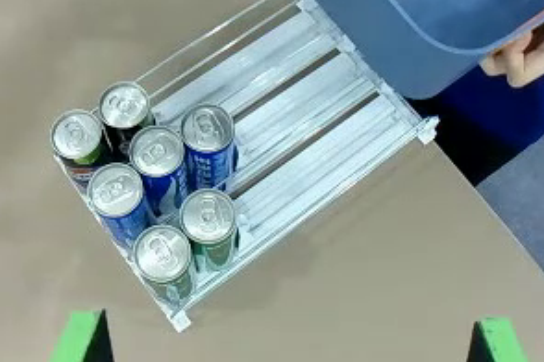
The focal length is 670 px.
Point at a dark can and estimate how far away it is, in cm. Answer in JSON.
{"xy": [158, 148], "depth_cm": 61.1}
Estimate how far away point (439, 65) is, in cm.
44.1
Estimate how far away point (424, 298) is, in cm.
71.7
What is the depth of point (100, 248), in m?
0.716
